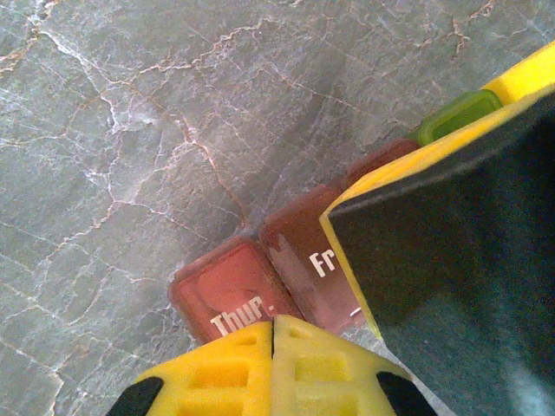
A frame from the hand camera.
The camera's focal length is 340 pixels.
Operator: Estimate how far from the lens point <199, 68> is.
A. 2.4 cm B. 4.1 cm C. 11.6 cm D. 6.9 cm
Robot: C.
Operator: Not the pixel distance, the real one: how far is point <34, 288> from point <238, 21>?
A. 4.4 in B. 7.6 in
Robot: A.
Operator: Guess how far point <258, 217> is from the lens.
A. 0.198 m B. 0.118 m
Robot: B.
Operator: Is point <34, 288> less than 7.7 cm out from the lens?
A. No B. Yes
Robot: A.
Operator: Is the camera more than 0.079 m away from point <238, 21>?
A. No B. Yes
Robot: B.
